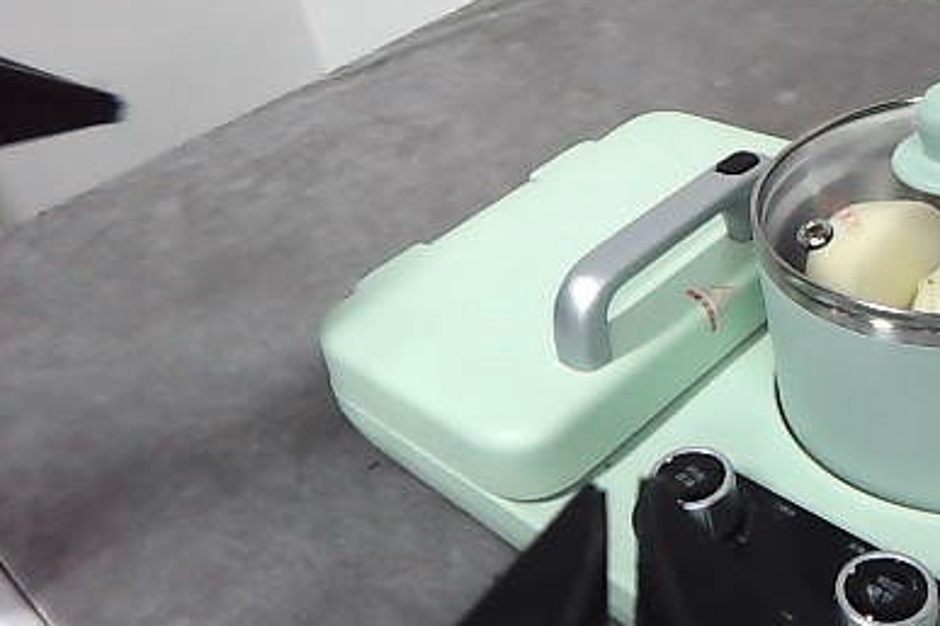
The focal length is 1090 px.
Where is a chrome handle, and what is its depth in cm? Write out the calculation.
Pixel: (720, 192)
Edges: (555, 343), (766, 160)
Apparent size = √((766 − 555)² + (343 − 160)²) = 279 px
True size ≈ 12.6 cm
Depth = focal length × true size / apparent size = 1090 × 12.6 / 279 = 49.2 cm
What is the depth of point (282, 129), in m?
0.941
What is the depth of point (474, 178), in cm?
80.3
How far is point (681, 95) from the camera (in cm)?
85.0
